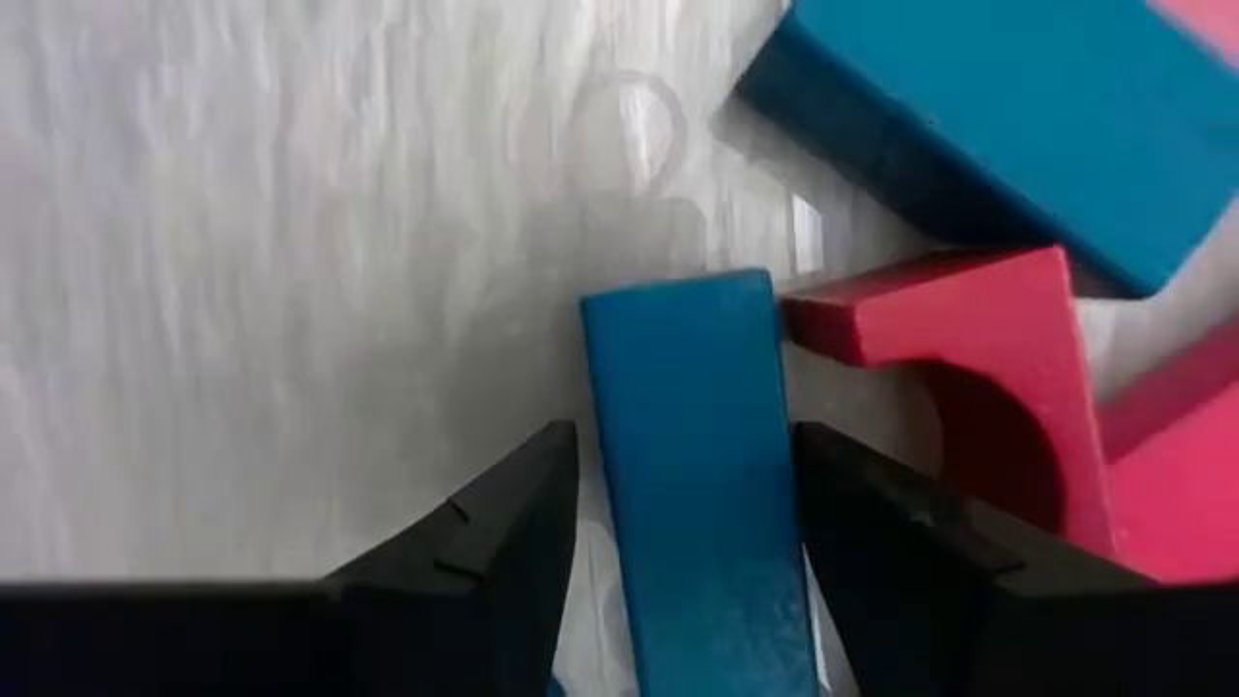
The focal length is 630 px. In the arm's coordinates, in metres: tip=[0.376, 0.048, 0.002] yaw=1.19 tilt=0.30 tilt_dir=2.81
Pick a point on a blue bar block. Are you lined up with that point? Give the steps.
Blue bar block: pixel (694, 465)
Going straight down, the gripper lands at: (681, 455)
Gap right in the picture: about 0.000 m
Gap up in the picture: about 0.002 m
Picture right, in the arm's axes = (cos(yaw), sin(yaw)) = (cos(1.19), sin(1.19)) = (0.372, 0.928)
Picture up, in the arm's axes = (-sin(yaw), cos(yaw)) = (-0.928, 0.372)
Move = gap right * picture right + gap up * picture up = 0.000 * (0.372, 0.928) + 0.002 * (-0.928, 0.372) = (-0.002, 0.001) m
Target = tip + move = (0.376, 0.048) + (-0.002, 0.001) = (0.374, 0.049) m
Length of the move = sqrt((-0.002)^2 + 0.001^2) = 0.002 m
Lined up (within 0.02 m)? 0.002 < 0.02, so yes
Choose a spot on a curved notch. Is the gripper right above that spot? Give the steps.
Curved notch: pixel (978, 370)
Going straight down, the gripper lands at: (681, 455)
Gap right in the picture: about 0.035 m
Gap up in the picture: about 0.017 m
Picture right, in the arm's axes = (cos(yaw), sin(yaw)) = (cos(1.19), sin(1.19)) = (0.372, 0.928)
Picture up, in the arm's axes = (-sin(yaw), cos(yaw)) = (-0.928, 0.372)
Move = gap right * picture right + gap up * picture up = 0.035 * (0.372, 0.928) + 0.017 * (-0.928, 0.372) = (-0.003, 0.039) m
Target = tip + move = (0.376, 0.048) + (-0.003, 0.039) = (0.373, 0.087) m
Length of the move = sqrt((-0.003)^2 + 0.039^2) = 0.039 m
Lined up (within 0.02 m)? 0.039 >= 0.02, so no
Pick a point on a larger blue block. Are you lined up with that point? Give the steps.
Larger blue block: pixel (988, 119)
Going straight down, the gripper lands at: (681, 455)
Gap right in the picture: about 0.035 m
Gap up in the picture: about 0.049 m
Picture right, in the arm's axes = (cos(yaw), sin(yaw)) = (cos(1.19), sin(1.19)) = (0.372, 0.928)
Picture up, in the arm's axes = (-sin(yaw), cos(yaw)) = (-0.928, 0.372)
Move = gap right * picture right + gap up * picture up = 0.035 * (0.372, 0.928) + 0.049 * (-0.928, 0.372) = (-0.032, 0.051) m
Target = tip + move = (0.376, 0.048) + (-0.032, 0.051) = (0.344, 0.099) m
Length of the move = sqrt((-0.032)^2 + 0.051^2) = 0.060 m
Lined up (within 0.02 m)? 0.060 >= 0.02, so no
